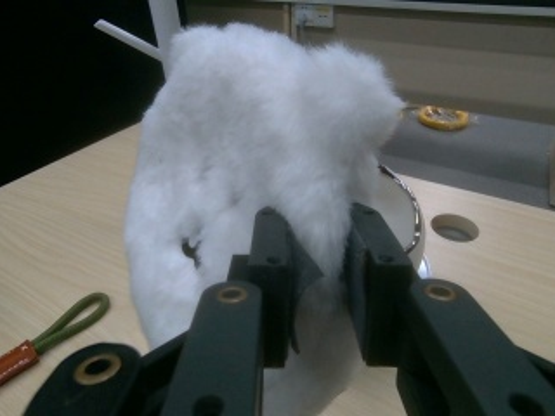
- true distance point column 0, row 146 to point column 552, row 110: 1683 millimetres
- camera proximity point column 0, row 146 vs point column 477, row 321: Point column 477, row 321
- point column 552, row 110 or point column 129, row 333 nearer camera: Point column 129, row 333
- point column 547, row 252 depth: 371 millimetres
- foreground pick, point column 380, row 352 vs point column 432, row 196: Point column 380, row 352
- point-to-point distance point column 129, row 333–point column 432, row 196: 364 millimetres
